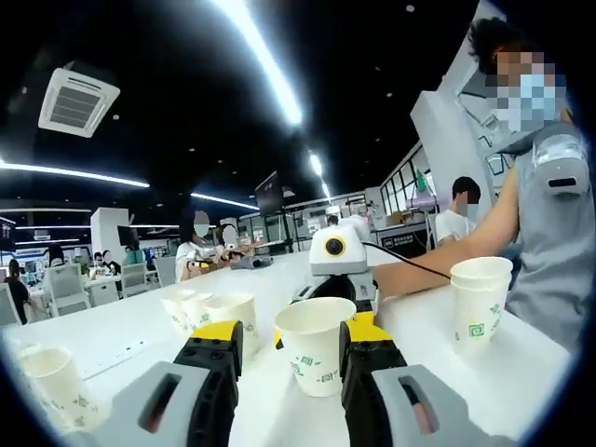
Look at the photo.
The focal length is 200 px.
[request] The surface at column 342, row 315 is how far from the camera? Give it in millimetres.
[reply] 160
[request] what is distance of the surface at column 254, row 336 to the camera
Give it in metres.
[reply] 0.239
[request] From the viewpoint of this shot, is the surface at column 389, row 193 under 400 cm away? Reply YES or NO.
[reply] NO
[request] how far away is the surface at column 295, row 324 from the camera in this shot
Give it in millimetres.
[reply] 167
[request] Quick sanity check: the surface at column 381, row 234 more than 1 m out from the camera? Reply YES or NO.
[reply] YES
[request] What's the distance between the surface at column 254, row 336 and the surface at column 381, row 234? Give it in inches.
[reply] 115.9
